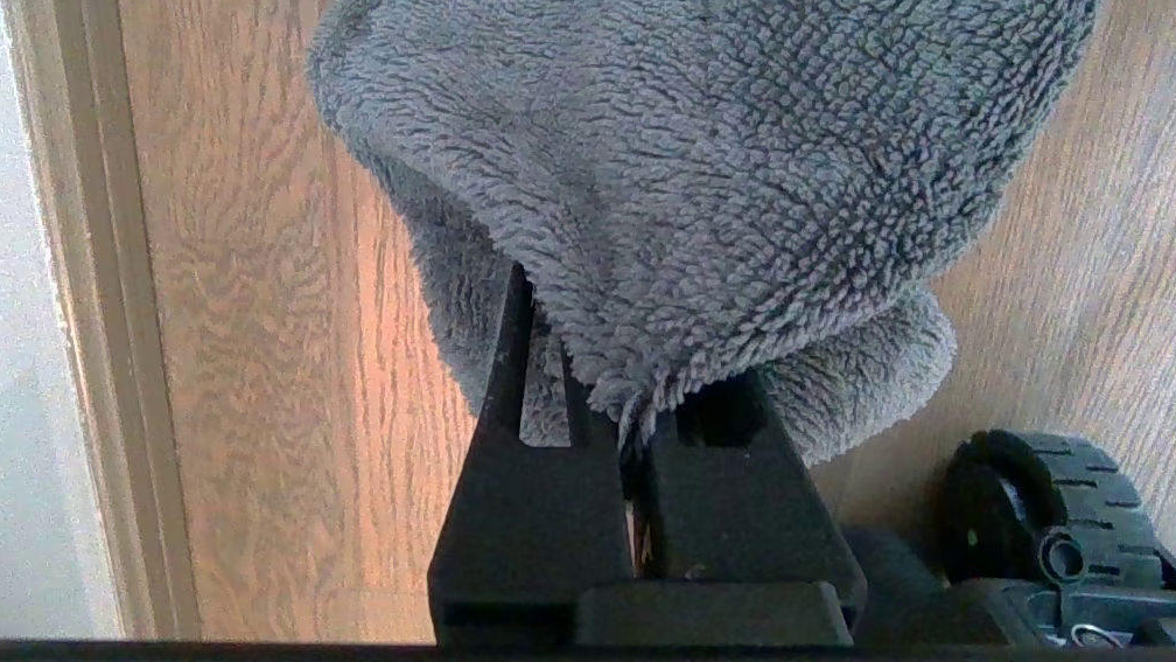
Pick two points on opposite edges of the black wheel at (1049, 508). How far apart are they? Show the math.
Actual size ≈ 12.6 cm
Edge pixels: (938, 504), (1143, 512)
Size in the image = √((1143 − 938)² + (512 − 504)²) = 205 px
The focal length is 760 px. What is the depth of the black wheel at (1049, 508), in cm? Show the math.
Distance = focal length × actual size ÷ size in the image = 760 × 12.6 ÷ 205 = 46.7 cm
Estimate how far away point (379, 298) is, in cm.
52.3
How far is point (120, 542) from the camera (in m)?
0.55
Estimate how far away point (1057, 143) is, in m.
0.46
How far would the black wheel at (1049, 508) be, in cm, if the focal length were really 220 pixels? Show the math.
Distance = focal length × actual size ÷ size in the image = 220 × 12.6 ÷ 205 = 13.5 cm
